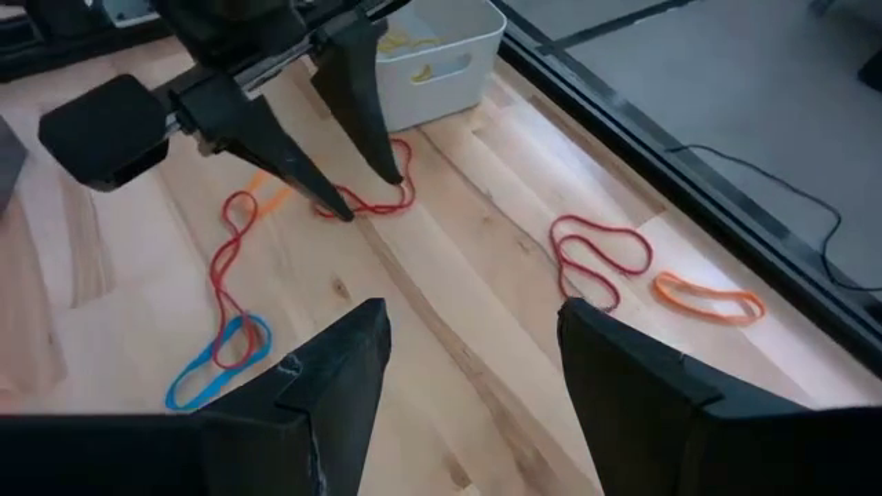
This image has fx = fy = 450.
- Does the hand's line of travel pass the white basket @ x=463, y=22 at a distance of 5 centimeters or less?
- No.
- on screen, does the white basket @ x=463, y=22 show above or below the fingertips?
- Above.
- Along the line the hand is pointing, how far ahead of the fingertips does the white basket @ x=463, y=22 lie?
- Approx. 39.0 centimeters.
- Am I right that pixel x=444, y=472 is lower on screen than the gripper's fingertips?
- Yes.
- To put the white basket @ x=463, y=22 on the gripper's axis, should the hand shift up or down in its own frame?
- Up.
